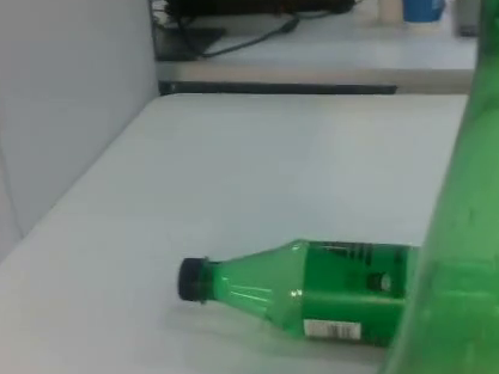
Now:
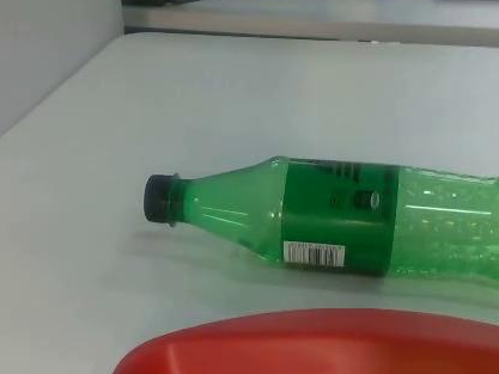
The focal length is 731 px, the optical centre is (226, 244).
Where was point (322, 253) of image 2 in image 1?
[339, 329]
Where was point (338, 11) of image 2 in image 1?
[362, 56]
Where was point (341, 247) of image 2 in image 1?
[356, 324]
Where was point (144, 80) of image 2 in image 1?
[177, 146]
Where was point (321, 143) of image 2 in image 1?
[342, 208]
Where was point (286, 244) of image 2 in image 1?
[306, 322]
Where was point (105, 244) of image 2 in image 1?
[144, 319]
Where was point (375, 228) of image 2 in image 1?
[385, 308]
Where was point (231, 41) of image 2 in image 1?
[258, 99]
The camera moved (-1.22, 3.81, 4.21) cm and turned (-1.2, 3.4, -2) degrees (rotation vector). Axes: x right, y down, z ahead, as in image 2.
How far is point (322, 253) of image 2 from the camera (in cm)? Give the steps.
Same point in image 1: (339, 329)
Lens distortion: small
With the camera's turn undone = (339, 329) rotated by (1.2, -3.4, 2) degrees = (292, 316)
Disparity in y = 316 - 253 = 63 px
Pixels from centre = 316 - 244 = 72 px
Depth = (focal length * move down - pixels from centre * move ahead) / disparity = (731 * 3.81 - 72 * 4.21) / 63 = (2785.11 - 303.12) / 63 = 2481.99 / 63 = 39.4 cm
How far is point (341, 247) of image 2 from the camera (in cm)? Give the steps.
Same point in image 1: (356, 324)
Lens distortion: small
With the camera's turn undone = (356, 324) rotated by (1.2, -3.4, 2) degrees = (309, 312)
Disparity in y = 312 - 247 = 65 px
Pixels from centre = 312 - 244 = 68 px
Depth = (focal length * move down - pixels from centre * move ahead) / disparity = (731 * 3.81 - 68 * 4.21) / 65 = (2785.11 - 286.28) / 65 = 2498.83 / 65 = 38.4 cm
